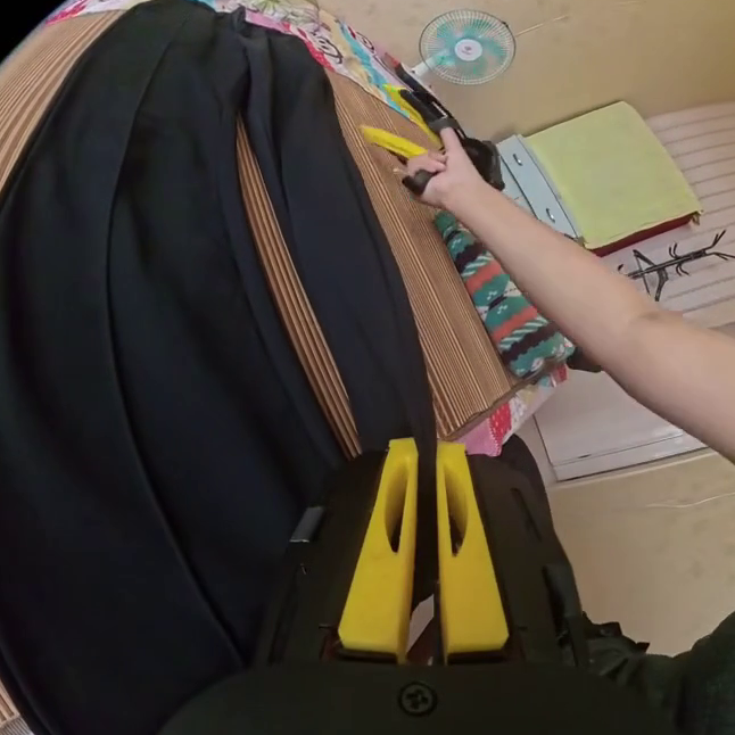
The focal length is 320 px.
From the viewpoint of this photo, the point at <434, 674> is 0.04 meters away.
Between the point at <665, 219> and the point at <605, 426>, the object deeper in the scene is the point at <605, 426>.
Seen from the camera, the point at <624, 244> lies at a depth of 1.83 meters.
Looking through the camera, the point at <519, 357> is about 0.56 meters away.
Along the camera's viewing axis, the point at <604, 428> is 2.25 meters out.
Measured from the camera, the point at <625, 510> is 1.09 meters away.
The segment joining the point at <625, 510> and the point at <604, 428> has a length of 1.44 meters.
The real-world distance between the point at <434, 674> and the point at <605, 426> is approximately 3.03 meters.
